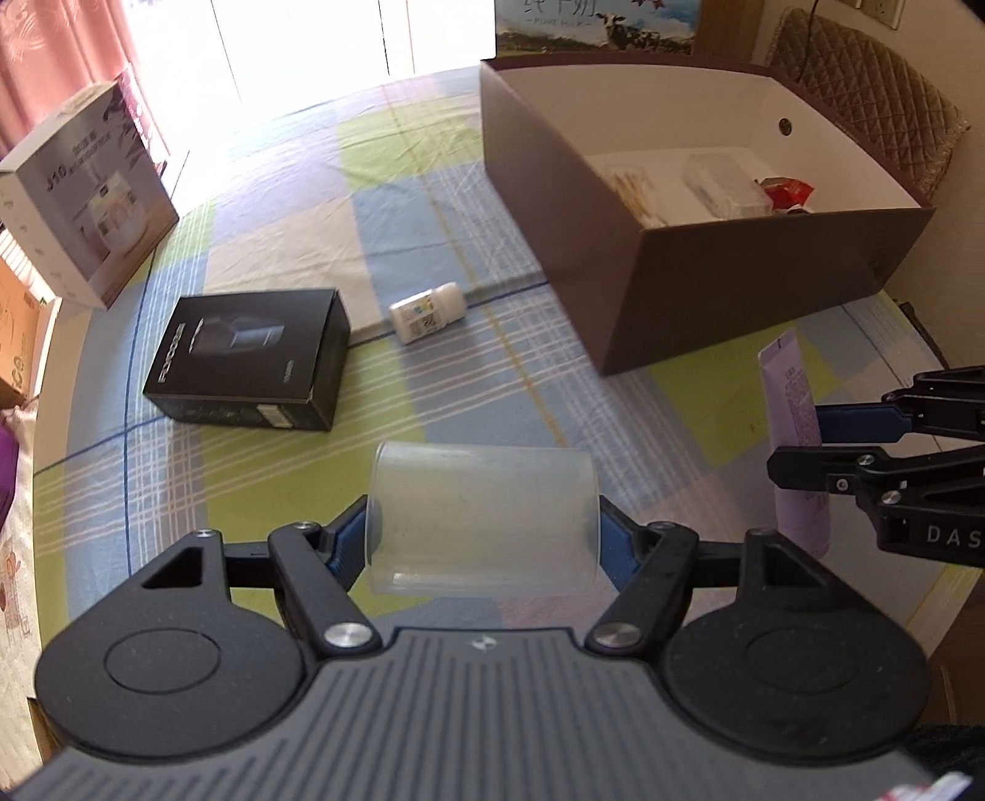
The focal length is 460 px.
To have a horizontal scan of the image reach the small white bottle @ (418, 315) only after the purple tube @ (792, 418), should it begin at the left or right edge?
right
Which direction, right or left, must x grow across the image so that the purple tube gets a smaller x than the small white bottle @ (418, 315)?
left
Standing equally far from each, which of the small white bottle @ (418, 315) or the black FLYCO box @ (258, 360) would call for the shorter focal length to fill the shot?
the black FLYCO box
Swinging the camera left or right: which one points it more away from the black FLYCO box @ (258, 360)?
right
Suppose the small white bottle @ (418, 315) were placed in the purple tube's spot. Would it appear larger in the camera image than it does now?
yes
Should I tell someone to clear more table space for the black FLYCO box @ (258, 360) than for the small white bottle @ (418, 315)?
yes
